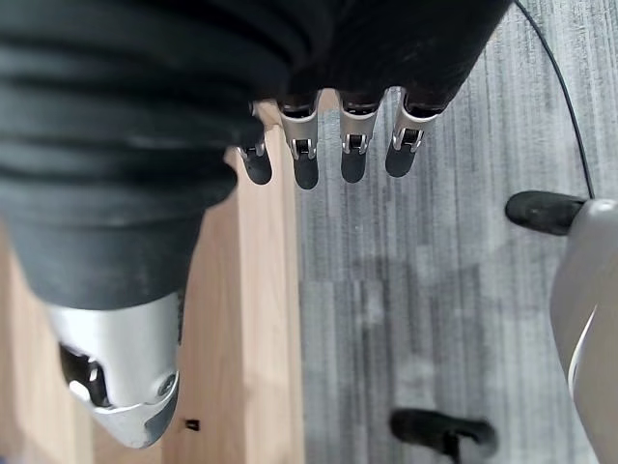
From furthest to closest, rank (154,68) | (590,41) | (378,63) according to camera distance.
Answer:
(590,41)
(378,63)
(154,68)

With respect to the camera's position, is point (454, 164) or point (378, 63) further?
point (454, 164)

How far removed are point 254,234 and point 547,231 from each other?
0.535m

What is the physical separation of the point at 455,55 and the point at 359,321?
61.0 cm

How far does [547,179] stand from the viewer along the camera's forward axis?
1.758 feet

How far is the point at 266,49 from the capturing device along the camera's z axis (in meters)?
0.049

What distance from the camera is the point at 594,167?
51.0cm

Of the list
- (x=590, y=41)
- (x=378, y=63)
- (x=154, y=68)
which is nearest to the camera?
(x=154, y=68)

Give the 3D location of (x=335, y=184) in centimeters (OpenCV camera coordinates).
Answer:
(9.3, -13.9, 67.7)

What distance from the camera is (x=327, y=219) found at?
0.677 metres

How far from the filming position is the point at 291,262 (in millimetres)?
664

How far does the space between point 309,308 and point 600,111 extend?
64.1 centimetres

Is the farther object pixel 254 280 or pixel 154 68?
pixel 254 280

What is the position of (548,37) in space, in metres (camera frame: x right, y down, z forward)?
(0.465, -0.381, 0.542)

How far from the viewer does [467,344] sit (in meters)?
0.563

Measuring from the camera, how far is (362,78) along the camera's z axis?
0.077 metres

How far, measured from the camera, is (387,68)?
0.073 metres

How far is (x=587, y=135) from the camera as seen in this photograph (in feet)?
1.695

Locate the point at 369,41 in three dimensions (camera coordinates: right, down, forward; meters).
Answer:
(0.015, -0.042, 0.062)

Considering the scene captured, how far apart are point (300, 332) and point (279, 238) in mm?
220

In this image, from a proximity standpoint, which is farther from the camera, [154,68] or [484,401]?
[484,401]

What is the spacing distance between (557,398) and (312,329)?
446 mm

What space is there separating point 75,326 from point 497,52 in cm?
77.5
